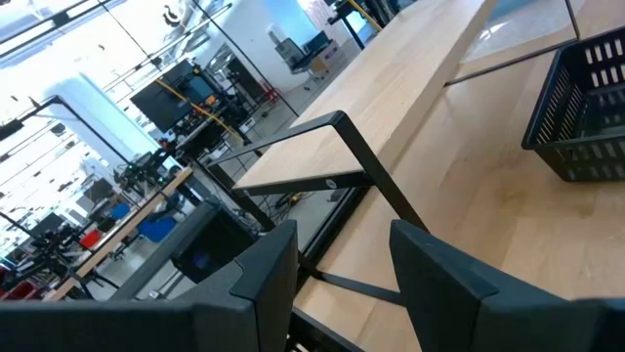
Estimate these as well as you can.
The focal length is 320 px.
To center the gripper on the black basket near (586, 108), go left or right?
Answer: Right, no doubt.
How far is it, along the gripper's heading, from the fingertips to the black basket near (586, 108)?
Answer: 21.7 cm from the fingertips.
